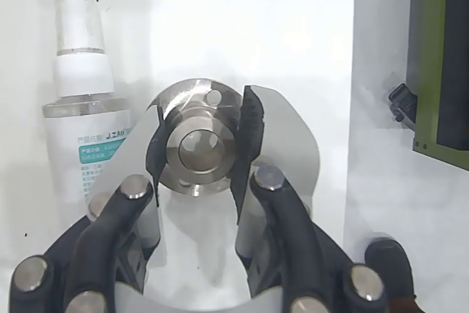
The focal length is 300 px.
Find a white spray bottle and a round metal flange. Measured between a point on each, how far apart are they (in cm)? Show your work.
White spray bottle: at (88, 123), depth ~ 13.0 cm
Round metal flange: at (198, 110), depth ~ 12.7 cm
Difference in the image plane ~ 4.8 cm
Depth difference = 13.0 - 12.7 = 0.3 cm
Distance = sqrt(difference in the image plane**2 + depth difference**2) = sqrt(4.8**2 + 0.3**2) = 4.8 cm
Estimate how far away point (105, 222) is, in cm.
7.6
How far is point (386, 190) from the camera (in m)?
0.747
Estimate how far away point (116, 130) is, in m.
0.136
